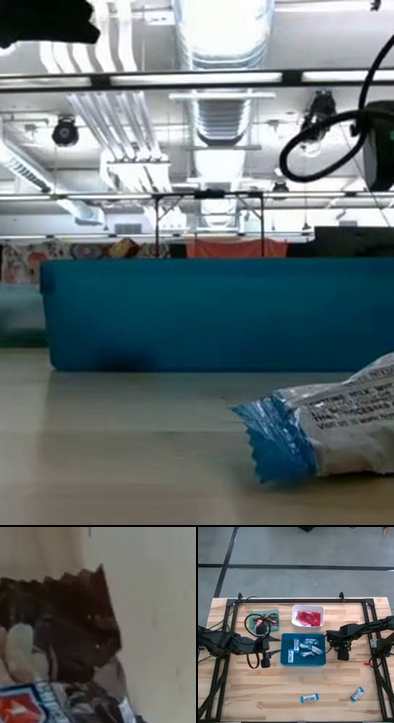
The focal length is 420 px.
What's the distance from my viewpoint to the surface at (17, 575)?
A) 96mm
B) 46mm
A
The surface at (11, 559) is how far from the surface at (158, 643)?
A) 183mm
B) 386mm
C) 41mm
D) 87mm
C
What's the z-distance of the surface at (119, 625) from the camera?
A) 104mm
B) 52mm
A
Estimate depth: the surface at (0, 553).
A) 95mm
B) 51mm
A
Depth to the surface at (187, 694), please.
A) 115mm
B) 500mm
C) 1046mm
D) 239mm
A
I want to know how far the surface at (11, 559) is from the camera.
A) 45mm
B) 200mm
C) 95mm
C
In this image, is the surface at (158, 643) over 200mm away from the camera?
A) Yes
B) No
B
